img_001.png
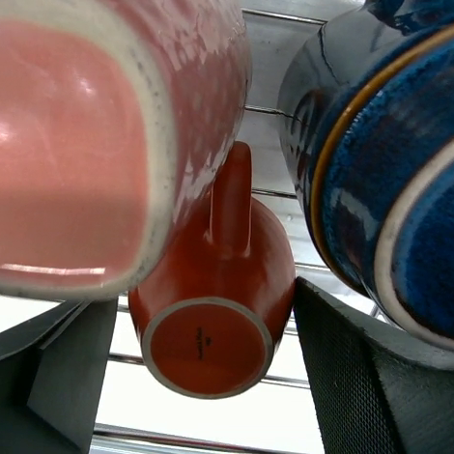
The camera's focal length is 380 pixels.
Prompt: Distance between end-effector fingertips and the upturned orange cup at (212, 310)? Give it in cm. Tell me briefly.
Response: 4.6 cm in a straight line.

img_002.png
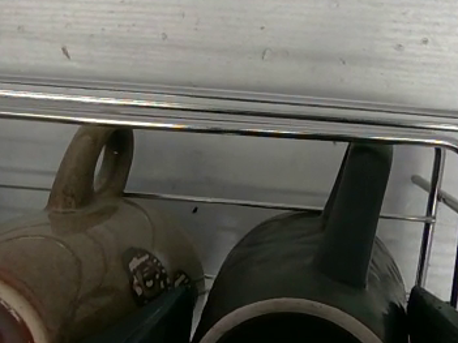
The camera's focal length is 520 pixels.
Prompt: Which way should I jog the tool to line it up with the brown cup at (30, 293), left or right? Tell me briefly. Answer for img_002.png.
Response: The brown cup at (30, 293)? left.

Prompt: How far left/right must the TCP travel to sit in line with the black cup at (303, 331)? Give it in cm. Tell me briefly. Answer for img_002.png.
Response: 0.2 cm to the right, approximately.

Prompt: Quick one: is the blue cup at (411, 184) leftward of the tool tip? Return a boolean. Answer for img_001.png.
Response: False

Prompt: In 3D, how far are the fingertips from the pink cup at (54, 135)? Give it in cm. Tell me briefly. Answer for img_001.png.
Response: 11.1 cm from the fingertips.

